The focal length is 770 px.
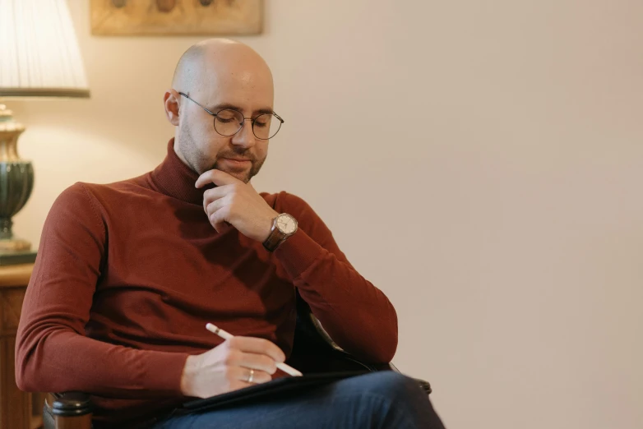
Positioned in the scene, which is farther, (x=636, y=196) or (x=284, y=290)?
(x=636, y=196)

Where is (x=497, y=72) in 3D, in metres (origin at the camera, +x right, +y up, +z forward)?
(0.54, 0.43, 2.37)

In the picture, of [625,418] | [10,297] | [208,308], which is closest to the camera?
[208,308]

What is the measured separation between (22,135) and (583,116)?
174cm

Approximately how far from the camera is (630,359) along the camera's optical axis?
94.3 inches

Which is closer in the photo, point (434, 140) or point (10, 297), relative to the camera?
point (10, 297)

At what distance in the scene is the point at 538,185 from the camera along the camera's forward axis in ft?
7.85

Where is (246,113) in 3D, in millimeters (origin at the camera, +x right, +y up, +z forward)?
(-162, 217, 1665)

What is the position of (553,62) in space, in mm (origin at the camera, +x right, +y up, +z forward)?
(706, 463, 2352)

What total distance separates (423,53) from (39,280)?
140 cm

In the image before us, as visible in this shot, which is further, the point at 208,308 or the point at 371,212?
the point at 371,212

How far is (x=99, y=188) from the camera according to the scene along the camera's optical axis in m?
1.64

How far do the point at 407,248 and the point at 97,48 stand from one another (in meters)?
1.17

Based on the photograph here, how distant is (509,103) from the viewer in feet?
7.80

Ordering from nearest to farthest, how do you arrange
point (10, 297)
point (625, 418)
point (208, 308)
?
point (208, 308) → point (10, 297) → point (625, 418)

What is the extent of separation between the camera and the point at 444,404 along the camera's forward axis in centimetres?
250

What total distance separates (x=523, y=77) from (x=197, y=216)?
1193 mm

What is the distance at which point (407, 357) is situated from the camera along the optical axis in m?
2.49

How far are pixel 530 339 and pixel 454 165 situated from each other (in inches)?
23.5

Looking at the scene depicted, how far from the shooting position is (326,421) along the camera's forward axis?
128 cm

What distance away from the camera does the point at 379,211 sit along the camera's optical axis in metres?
2.46

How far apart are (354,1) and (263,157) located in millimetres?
897

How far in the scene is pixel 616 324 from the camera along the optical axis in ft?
7.85
